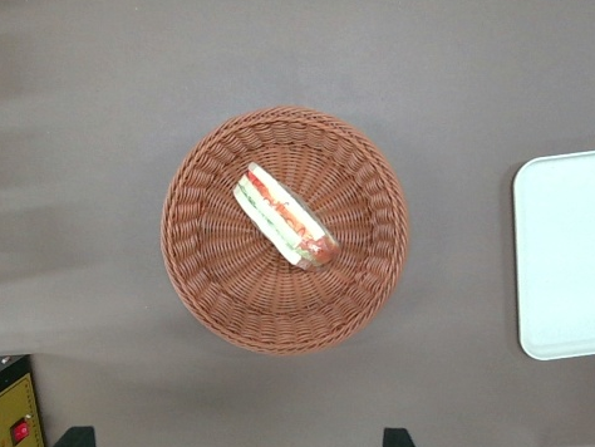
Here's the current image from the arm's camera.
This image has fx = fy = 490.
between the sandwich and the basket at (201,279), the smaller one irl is the sandwich.
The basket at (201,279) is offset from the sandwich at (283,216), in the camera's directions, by 10.3cm to the left, 6.8cm down and 9.5cm forward.
